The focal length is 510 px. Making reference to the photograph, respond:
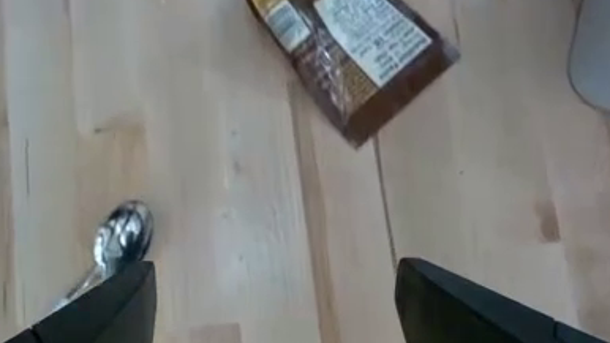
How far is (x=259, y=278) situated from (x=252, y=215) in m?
0.04

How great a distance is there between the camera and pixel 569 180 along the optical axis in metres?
0.29

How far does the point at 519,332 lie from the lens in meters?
0.07

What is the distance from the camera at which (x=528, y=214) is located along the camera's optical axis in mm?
288

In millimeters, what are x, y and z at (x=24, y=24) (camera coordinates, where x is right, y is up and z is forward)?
(-183, 96, 319)

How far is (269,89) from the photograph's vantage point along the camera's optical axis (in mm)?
306

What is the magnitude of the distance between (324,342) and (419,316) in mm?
191

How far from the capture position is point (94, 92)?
1.011 ft

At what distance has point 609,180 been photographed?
0.954 feet

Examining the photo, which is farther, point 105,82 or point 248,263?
point 105,82

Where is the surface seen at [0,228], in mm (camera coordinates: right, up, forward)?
(-187, -35, 293)

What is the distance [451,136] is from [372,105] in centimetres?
4.6

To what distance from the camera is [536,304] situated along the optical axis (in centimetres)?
27.9

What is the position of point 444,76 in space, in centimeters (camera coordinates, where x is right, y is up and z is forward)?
(7.7, 5.3, 30.4)

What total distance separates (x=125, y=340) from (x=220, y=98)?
0.778 ft

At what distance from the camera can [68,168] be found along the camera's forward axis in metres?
0.30

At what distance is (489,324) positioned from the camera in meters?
0.08

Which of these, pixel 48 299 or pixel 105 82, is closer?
pixel 48 299

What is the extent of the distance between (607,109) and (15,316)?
35.2cm

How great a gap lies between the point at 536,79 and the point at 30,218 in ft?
0.99
